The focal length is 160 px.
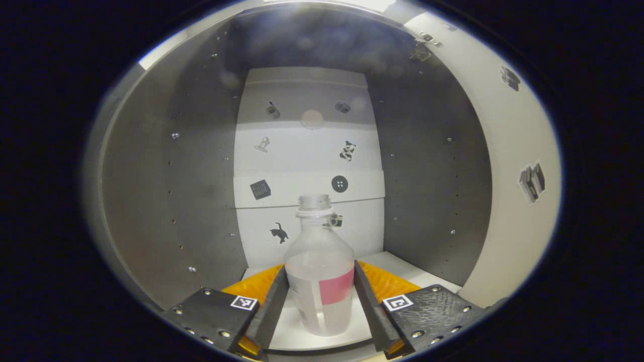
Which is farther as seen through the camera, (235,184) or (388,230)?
(388,230)

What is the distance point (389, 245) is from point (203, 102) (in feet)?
1.770

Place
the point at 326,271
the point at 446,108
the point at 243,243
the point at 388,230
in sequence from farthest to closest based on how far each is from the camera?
the point at 388,230
the point at 243,243
the point at 446,108
the point at 326,271

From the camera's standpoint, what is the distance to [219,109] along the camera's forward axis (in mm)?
226

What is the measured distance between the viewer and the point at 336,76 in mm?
409

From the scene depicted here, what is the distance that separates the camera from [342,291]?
0.343ft

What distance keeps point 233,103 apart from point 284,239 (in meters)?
0.393

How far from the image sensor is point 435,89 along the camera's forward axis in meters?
0.184

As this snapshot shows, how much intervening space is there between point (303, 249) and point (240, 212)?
285mm

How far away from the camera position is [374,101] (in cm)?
40.5

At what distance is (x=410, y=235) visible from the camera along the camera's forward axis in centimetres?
30.3

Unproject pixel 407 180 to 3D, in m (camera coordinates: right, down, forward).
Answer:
(0.192, -0.006, 0.318)

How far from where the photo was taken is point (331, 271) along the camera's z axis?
10.3 centimetres

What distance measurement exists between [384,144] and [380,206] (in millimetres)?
191

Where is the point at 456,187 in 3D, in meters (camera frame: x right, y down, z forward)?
(0.218, 0.010, 0.189)

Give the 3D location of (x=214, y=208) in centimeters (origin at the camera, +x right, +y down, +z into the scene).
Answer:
(-18.0, 5.0, 22.2)

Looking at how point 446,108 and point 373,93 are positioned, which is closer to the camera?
point 446,108

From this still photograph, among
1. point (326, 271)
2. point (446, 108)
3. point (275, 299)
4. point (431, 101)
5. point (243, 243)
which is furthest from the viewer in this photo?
point (243, 243)

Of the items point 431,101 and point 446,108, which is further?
point 431,101

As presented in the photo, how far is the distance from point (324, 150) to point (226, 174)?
23.8 cm

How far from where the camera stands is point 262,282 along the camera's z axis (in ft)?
0.309

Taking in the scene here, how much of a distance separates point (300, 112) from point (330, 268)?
40.2 cm

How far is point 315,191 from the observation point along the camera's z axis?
373 mm
